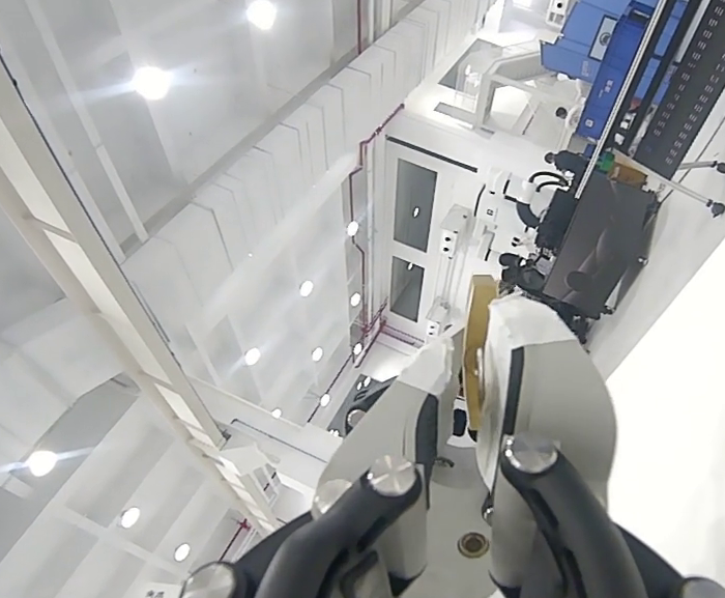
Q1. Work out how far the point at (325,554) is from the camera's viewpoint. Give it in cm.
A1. 9 cm.

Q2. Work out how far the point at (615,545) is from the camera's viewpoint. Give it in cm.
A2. 8 cm.

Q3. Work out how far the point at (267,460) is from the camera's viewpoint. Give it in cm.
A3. 458 cm.

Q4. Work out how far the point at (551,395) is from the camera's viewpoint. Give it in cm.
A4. 11 cm.

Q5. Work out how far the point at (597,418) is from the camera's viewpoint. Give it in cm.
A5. 11 cm.

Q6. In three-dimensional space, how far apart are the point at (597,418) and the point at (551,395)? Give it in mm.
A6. 12 mm.

